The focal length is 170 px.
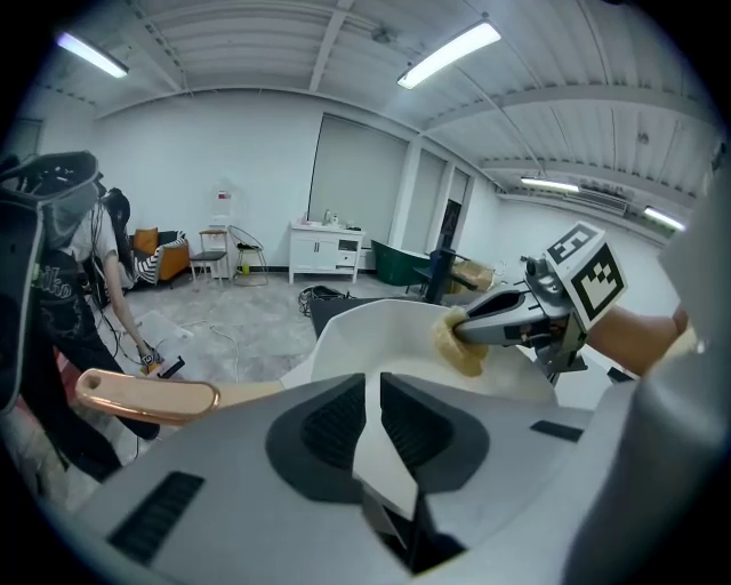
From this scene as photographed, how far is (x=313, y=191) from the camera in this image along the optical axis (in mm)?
2393

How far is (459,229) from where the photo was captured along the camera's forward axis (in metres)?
3.754

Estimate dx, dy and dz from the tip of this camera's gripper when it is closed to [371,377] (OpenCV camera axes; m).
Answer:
(-0.003, 0.078, 0.135)

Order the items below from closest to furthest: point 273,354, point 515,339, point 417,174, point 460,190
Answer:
point 515,339
point 273,354
point 417,174
point 460,190

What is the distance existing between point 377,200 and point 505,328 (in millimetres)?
3163

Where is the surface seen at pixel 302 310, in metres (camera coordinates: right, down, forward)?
(-0.708, 0.208, 1.766)

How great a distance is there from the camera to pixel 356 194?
2.680 m

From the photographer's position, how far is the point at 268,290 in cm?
200.9

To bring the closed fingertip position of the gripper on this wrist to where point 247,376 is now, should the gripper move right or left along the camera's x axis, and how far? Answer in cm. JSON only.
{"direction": "left", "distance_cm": 82.2}

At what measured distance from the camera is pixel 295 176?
2.148m

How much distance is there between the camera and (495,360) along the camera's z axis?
23.0cm

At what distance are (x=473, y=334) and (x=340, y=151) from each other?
312.6cm

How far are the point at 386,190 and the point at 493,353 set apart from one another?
3.231 metres

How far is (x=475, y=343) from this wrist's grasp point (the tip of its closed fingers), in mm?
145

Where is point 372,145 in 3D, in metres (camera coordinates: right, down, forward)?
(0.073, -2.442, 2.398)

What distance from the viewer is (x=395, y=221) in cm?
307.2

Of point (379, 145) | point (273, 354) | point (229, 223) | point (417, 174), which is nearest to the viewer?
point (273, 354)

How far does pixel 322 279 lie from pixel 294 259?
0.555 m

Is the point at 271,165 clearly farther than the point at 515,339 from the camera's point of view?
Yes

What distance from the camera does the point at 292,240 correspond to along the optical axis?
206.4 cm

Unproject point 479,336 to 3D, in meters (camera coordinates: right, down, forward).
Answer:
(0.130, 0.054, 0.179)

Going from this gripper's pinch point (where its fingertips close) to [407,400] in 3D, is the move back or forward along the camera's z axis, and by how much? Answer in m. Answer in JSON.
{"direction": "back", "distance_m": 0.039}

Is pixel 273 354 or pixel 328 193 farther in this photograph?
pixel 328 193

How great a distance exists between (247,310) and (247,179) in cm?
183.5

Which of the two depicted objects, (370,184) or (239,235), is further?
(370,184)

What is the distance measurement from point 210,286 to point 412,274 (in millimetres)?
2947

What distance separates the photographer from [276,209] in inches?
88.11
